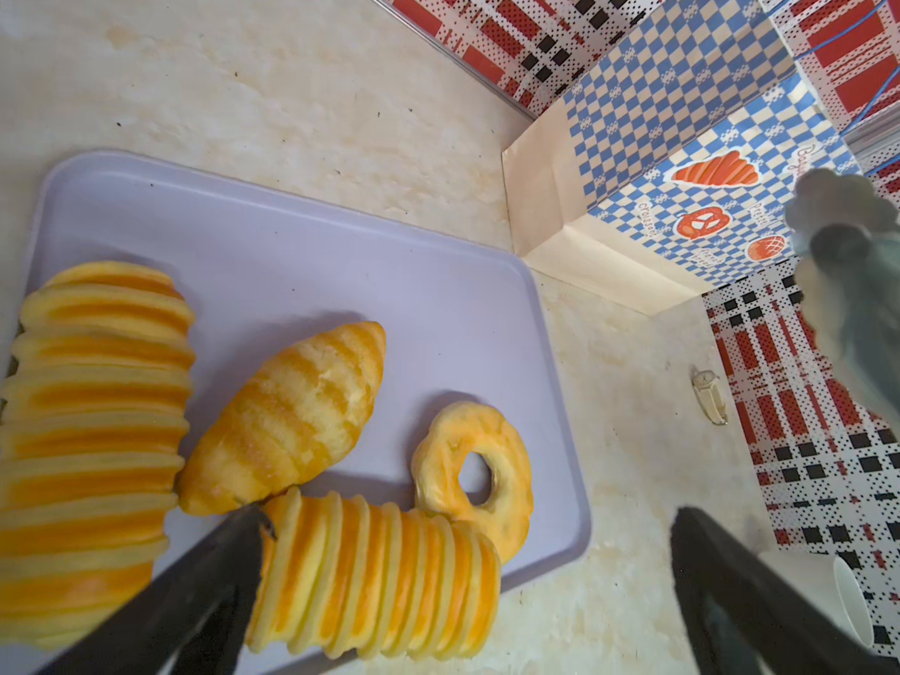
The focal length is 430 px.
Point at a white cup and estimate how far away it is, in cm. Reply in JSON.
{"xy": [819, 575], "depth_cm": 48.2}
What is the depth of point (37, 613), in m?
0.149
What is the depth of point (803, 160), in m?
0.355
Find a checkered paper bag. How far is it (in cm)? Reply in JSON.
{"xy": [654, 170], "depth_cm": 35.9}
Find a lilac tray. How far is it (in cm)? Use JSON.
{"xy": [283, 267], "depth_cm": 29.5}
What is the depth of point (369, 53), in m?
0.453
